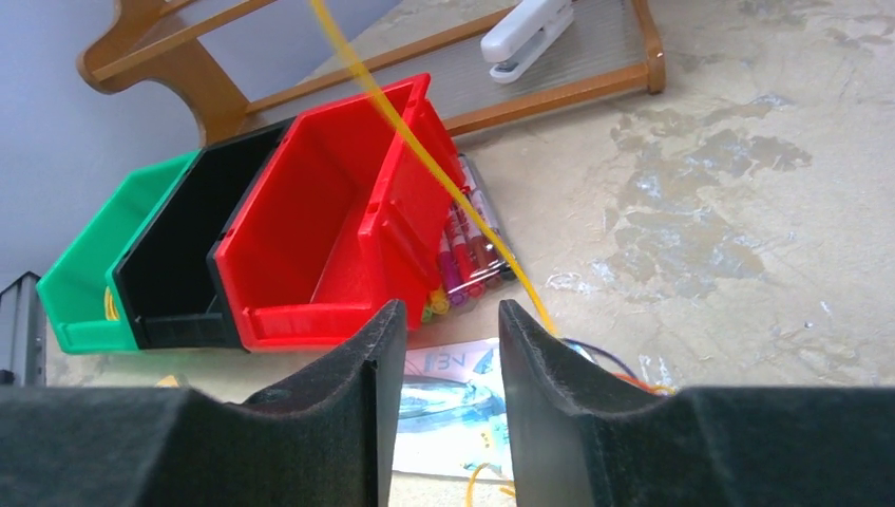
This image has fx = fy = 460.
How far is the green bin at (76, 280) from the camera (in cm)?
44.0
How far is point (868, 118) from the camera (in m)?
0.269
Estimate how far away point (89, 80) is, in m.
0.420
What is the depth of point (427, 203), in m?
0.295
